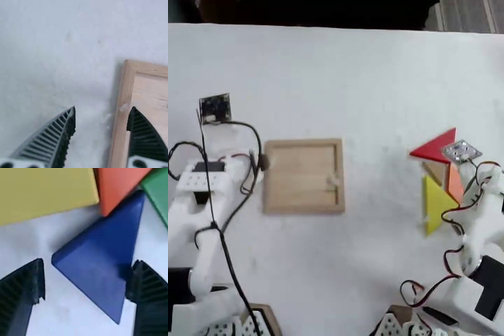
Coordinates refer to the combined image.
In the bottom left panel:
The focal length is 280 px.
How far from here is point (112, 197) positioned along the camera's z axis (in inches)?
4.71

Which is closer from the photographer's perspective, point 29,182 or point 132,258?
point 29,182

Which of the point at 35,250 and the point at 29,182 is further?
the point at 35,250

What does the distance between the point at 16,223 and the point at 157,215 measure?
0.07 meters

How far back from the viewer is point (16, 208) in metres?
0.12

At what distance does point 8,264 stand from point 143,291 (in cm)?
7.1

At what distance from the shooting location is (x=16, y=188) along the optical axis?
0.375 feet

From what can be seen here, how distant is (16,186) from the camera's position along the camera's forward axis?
11.4 centimetres

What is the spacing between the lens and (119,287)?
0.15 metres

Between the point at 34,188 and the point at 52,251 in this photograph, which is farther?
the point at 52,251

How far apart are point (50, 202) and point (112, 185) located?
0.088 feet

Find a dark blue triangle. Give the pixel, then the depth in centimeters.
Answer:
[99,259], 13.8 centimeters

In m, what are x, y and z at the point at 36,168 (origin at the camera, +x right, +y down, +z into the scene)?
(-0.019, -0.034, 0.110)

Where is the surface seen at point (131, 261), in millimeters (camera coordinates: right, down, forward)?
(23, 4, 141)

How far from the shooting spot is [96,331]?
0.18 meters

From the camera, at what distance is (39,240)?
0.457 feet

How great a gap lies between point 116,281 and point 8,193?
69 mm

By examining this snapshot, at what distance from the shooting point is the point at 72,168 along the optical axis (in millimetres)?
111
